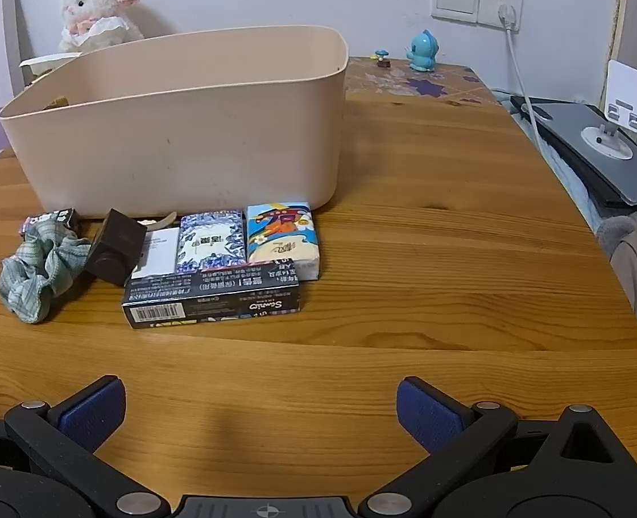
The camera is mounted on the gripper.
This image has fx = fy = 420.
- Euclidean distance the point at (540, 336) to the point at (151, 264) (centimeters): 27.3
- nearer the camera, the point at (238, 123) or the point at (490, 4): point at (238, 123)
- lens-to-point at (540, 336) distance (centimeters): 25.5
